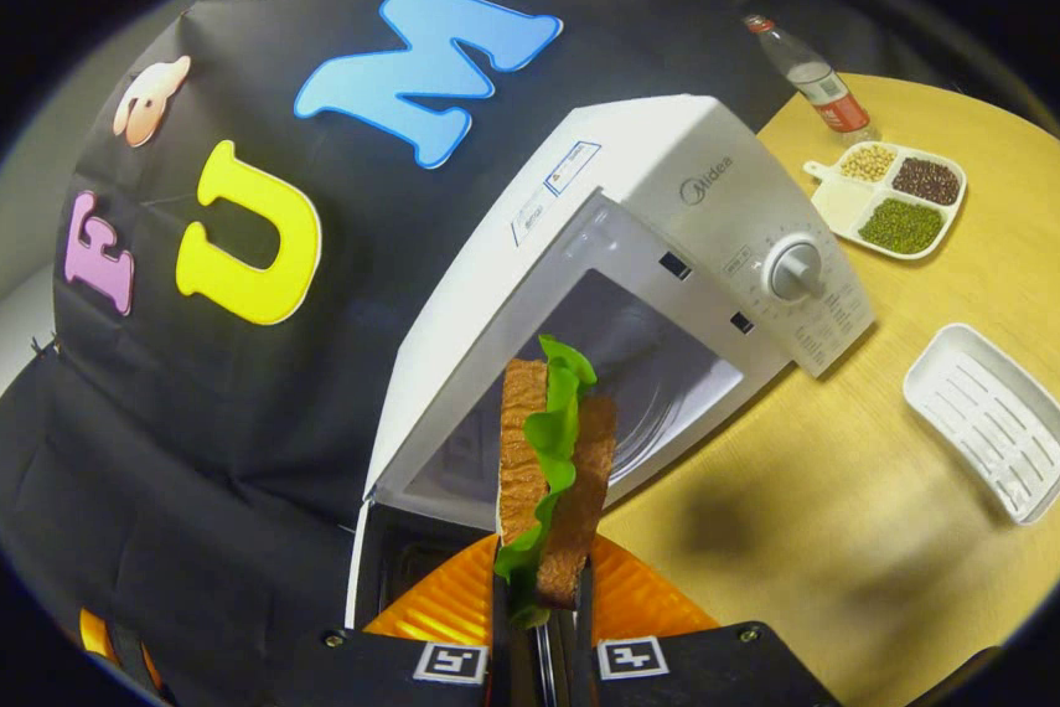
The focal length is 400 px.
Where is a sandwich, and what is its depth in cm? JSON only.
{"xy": [534, 494], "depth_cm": 12.0}
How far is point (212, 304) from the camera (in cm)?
52.7
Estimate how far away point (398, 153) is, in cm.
46.5
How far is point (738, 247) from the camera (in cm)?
18.1
